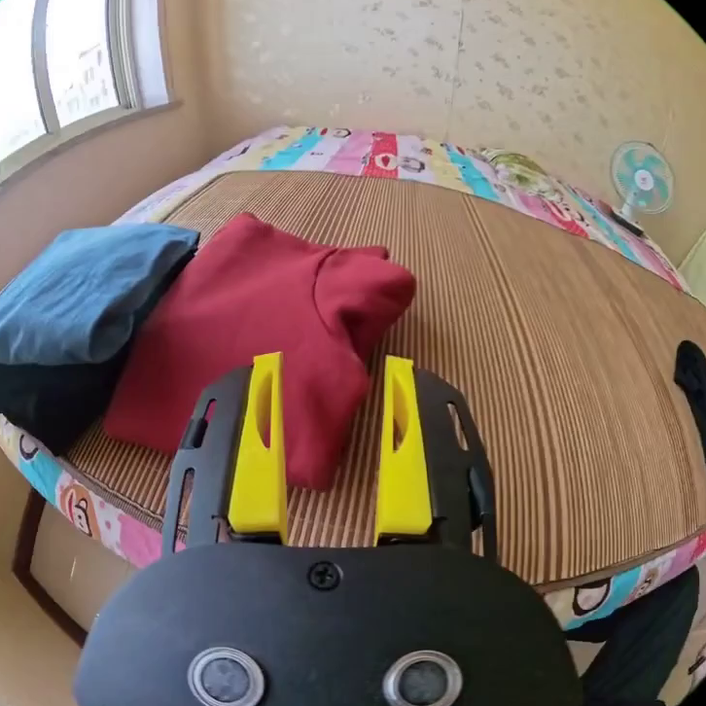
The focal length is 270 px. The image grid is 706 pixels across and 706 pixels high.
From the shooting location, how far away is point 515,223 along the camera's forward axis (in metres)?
0.599

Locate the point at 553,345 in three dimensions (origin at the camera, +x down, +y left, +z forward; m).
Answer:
(-0.012, -0.291, 0.338)

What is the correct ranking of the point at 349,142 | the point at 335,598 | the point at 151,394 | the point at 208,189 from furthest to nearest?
the point at 349,142, the point at 208,189, the point at 151,394, the point at 335,598

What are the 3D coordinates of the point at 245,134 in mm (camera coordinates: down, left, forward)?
(-1318, 621, 1262)

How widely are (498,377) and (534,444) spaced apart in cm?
8.6

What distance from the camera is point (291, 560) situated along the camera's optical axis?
0.046 m

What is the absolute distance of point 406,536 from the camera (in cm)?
6.0

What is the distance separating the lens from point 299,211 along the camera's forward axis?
0.519m

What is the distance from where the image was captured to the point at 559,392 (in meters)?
0.289

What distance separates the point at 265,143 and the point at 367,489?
133.7 cm

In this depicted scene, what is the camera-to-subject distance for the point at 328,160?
30.64 inches

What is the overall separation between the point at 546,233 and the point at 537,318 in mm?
424

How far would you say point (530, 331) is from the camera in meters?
0.350

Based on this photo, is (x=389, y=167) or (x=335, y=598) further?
(x=389, y=167)

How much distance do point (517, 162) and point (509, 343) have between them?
1150mm

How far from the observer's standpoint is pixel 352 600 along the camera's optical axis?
0.040 metres

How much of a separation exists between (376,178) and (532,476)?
76.2cm

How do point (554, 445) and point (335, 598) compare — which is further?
point (554, 445)

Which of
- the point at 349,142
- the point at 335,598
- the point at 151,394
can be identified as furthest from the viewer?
the point at 349,142

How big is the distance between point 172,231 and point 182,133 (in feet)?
4.837

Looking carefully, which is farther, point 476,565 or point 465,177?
point 465,177

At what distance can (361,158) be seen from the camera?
0.815 meters

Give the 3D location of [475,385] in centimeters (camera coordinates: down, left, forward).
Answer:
(3.5, -13.4, 28.5)
